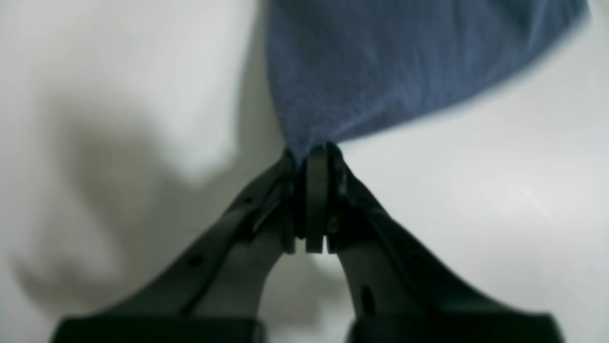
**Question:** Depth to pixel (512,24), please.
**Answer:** 15.1 centimetres

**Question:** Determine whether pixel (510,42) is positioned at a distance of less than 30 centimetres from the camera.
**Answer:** yes

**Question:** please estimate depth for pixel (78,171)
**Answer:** 13.8 centimetres

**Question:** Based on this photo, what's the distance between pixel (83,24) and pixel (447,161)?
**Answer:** 23.9 centimetres

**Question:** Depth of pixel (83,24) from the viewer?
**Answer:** 16.0 centimetres

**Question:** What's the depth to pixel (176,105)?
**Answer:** 14.8 centimetres

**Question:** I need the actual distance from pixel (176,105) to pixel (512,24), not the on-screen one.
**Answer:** 20.3 centimetres

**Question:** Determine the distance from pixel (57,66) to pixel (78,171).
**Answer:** 7.0 centimetres

